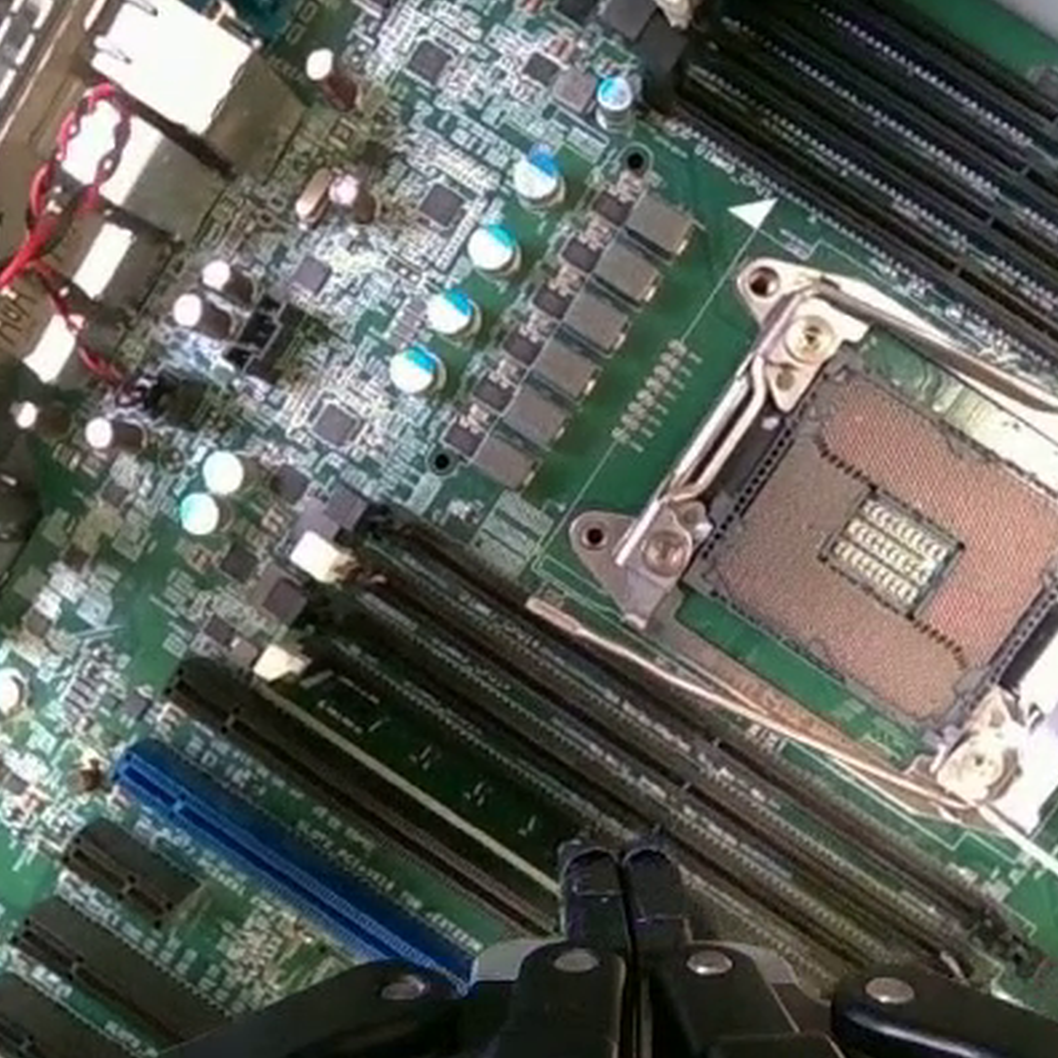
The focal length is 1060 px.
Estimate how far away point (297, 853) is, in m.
0.207
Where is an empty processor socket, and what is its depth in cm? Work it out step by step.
Pixel: (893, 533)
Endpoints: (754, 460), (1024, 638)
Apparent size = √((1024 - 754)² + (638 - 460)²) = 323 px
Real size ≈ 5.9 cm
Distance = focal length · real size / apparent size = 1060 · 5.9 / 323 = 19.4 cm
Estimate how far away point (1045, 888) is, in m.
0.198
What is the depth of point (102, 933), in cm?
21.6
